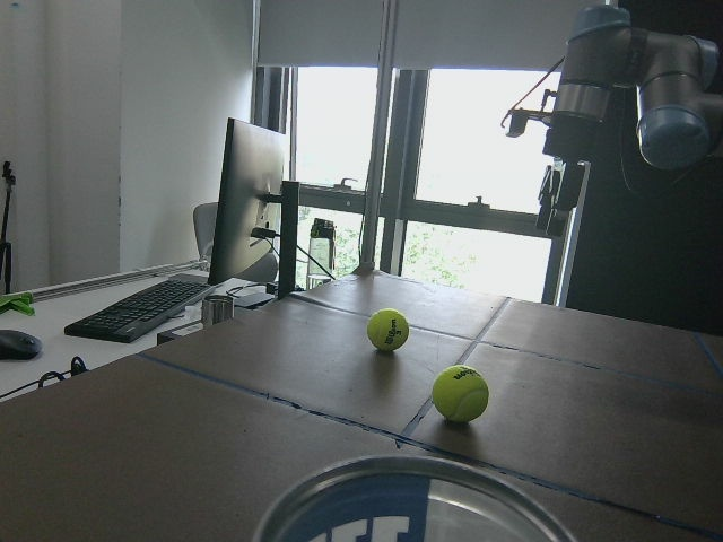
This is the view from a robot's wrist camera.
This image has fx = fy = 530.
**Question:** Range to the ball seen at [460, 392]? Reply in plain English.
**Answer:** The depth of the ball seen at [460, 392] is 0.607 m.

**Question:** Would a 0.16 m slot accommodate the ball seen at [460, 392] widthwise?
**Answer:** yes

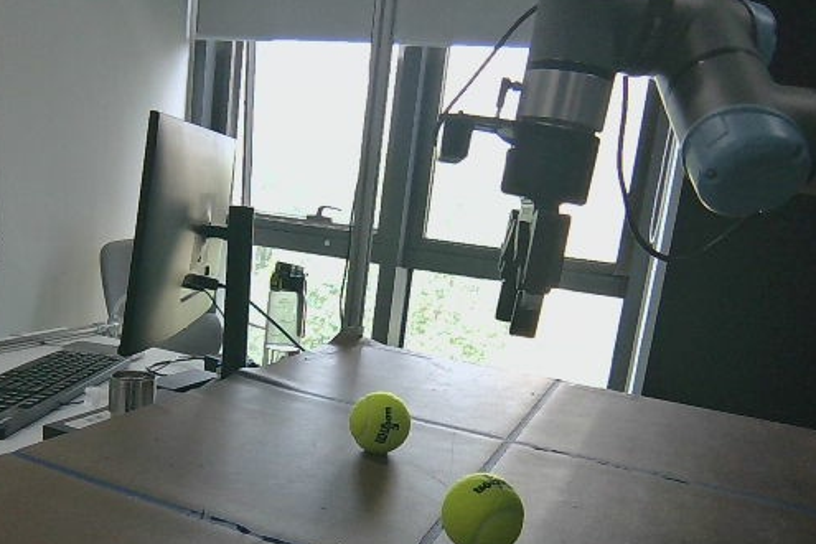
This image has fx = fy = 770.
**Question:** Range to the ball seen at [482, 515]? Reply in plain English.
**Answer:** The depth of the ball seen at [482, 515] is 0.607 m.

